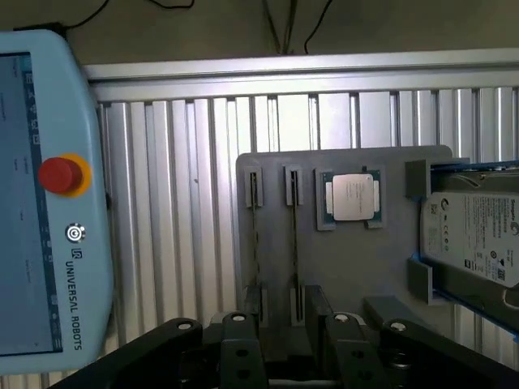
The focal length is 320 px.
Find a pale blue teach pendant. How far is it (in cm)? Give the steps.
Location: (49, 203)
Endpoints: (56, 34), (56, 370)
Size in the image = 370 − 34 = 336 px
True size ≈ 29.0 cm
Depth = focal length × true size / size in the image = 320 × 29.0 / 336 = 27.6 cm
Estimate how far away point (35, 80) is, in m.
0.262
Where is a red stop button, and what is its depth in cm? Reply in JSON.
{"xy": [59, 174], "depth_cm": 24.9}
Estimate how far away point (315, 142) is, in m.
0.311
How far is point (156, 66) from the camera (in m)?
0.303
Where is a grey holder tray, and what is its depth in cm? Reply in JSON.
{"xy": [357, 275], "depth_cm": 30.7}
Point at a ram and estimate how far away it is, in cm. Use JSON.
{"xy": [293, 242], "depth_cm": 30.6}
